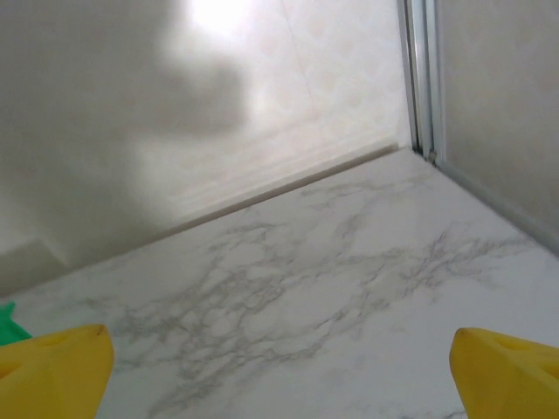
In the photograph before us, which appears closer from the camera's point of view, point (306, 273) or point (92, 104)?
point (306, 273)

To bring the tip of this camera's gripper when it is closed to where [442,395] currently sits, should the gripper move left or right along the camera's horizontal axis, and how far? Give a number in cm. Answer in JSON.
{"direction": "right", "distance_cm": 11.4}

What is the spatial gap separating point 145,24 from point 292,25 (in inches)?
6.77

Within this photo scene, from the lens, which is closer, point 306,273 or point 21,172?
point 306,273

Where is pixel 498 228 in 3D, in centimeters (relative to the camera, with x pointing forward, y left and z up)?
(34.4, -22.1, -1.6)

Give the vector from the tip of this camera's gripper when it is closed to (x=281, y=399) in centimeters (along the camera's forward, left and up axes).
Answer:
(17.8, -0.1, -11.3)

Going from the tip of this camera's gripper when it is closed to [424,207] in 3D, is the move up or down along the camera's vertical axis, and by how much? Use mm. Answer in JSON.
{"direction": "up", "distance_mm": 42}

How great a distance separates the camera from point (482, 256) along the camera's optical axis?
0.322m

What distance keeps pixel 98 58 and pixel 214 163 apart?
188mm

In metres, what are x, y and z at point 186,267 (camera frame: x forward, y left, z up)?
(0.441, 0.119, -0.071)

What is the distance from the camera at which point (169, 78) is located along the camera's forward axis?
42.2 centimetres

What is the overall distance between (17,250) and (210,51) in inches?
15.76

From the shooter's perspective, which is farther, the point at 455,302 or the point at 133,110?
the point at 133,110

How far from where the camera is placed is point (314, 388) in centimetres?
27.1

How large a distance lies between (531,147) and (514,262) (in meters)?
0.131

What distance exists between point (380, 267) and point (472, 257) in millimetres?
86

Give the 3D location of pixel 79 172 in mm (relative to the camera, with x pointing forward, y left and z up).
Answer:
(459, 268, 54)

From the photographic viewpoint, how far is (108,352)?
9.3cm

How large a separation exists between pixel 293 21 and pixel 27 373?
1.464 feet

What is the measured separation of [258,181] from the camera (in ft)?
1.728

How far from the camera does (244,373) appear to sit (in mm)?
299

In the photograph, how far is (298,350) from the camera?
0.301 metres

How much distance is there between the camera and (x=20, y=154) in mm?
431

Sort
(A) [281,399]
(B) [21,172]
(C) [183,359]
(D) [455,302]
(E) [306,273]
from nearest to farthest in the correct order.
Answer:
1. (A) [281,399]
2. (D) [455,302]
3. (C) [183,359]
4. (E) [306,273]
5. (B) [21,172]

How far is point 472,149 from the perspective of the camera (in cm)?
45.3

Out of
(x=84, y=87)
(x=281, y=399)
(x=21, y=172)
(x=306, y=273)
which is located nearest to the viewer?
(x=281, y=399)

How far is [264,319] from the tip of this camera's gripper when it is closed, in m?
0.256
